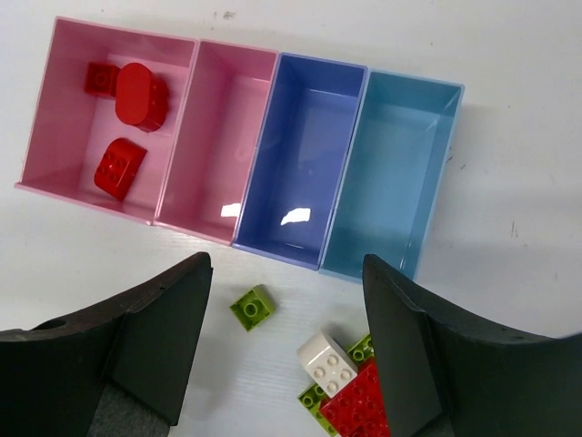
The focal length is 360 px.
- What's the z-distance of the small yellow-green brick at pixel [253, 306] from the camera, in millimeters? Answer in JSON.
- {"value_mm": 354}
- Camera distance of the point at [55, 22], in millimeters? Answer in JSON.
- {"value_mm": 331}
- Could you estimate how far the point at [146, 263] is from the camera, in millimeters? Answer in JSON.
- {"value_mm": 388}
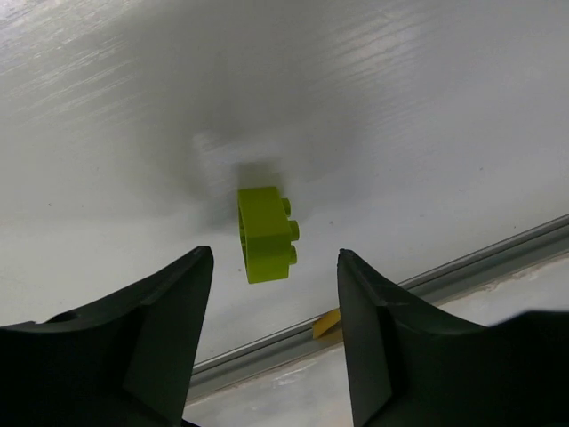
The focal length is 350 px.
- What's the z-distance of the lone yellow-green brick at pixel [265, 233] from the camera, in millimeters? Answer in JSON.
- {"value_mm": 145}
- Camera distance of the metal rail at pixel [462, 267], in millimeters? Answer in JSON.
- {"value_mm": 254}
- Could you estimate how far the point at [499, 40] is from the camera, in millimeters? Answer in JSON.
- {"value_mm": 142}
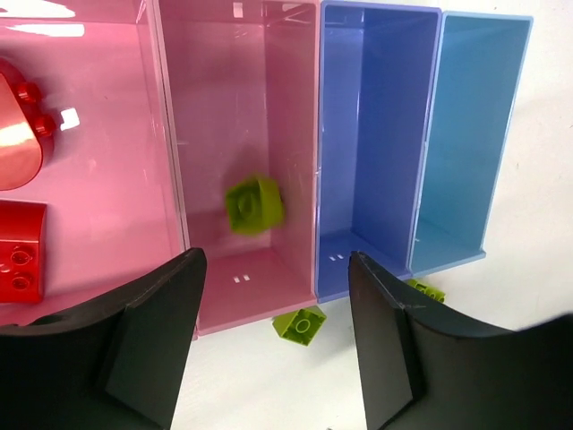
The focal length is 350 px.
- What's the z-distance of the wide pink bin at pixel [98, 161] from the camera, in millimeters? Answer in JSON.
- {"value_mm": 209}
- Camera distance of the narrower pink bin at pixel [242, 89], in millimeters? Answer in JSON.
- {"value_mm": 227}
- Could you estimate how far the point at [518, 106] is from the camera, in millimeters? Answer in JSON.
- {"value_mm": 339}
